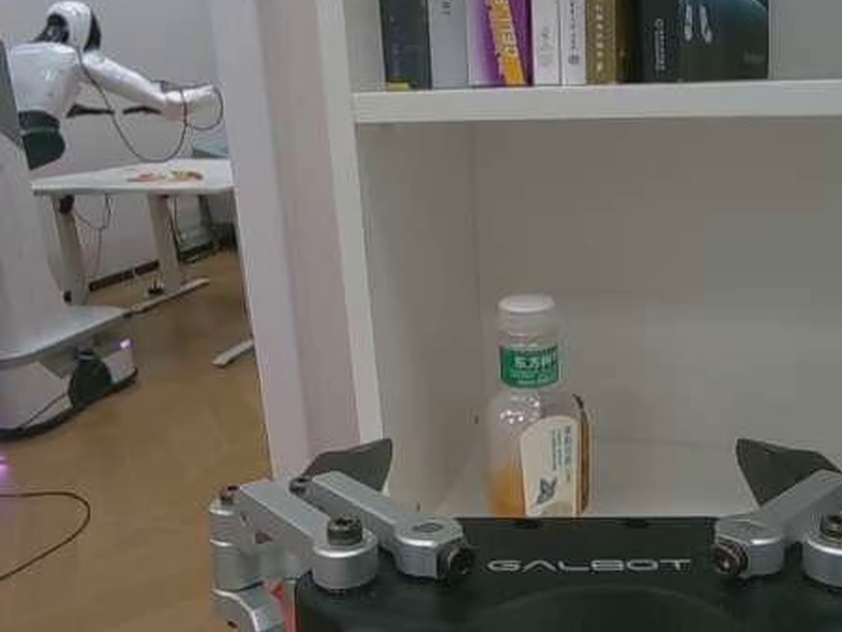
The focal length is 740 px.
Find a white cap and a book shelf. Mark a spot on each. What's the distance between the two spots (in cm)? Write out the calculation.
White cap: pixel (527, 316), depth ≈ 49.2 cm
Book shelf: pixel (734, 98), depth ≈ 39.7 cm
Gap in the image plane ≈ 16.5 cm
Depth gap = 49.2 - 39.7 = 9.5 cm
Straight-line distance = √(gap in the image plane² + depth gap²) = √(16.5² + 9.5²) = 19.0 cm
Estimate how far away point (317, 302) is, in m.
0.78
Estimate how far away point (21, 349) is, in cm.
242.4
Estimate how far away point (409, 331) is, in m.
0.55
